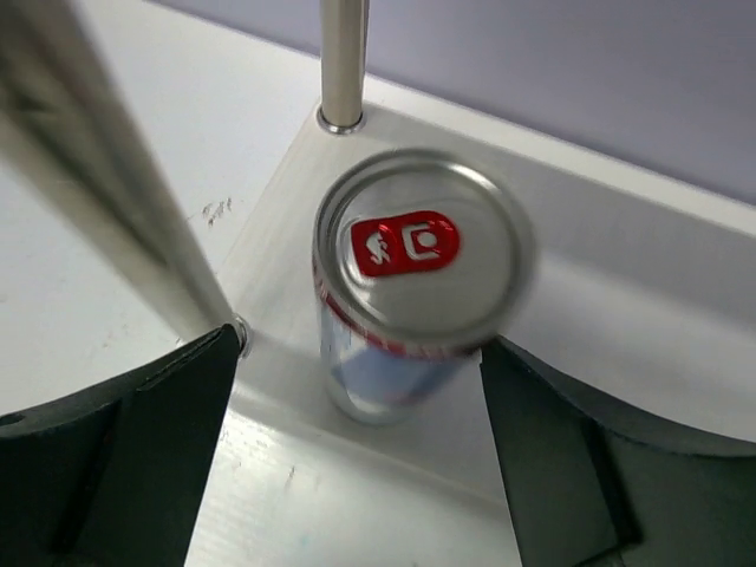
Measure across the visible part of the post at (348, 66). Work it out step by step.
Actual size ≈ 2.3 cm
Edge pixels: (321, 66), (364, 67)
Apparent size = √((364 - 321)² + (67 - 66)²) = 43 px
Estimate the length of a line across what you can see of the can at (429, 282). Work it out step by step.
Actual size ≈ 4.9 cm
Edge pixels: (316, 294), (531, 272)
Apparent size = √((531 - 316)² + (294 - 272)²) = 216 px
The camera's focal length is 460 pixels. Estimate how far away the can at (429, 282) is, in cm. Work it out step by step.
Depth = focal length · actual size / apparent size = 460 · 4.9 / 216 = 10.4 cm
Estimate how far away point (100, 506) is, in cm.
7.7
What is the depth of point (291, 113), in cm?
36.8
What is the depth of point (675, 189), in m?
0.35
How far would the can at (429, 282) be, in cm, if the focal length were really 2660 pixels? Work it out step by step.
Depth = focal length · actual size / apparent size = 2660 · 4.9 / 216 = 60.3 cm
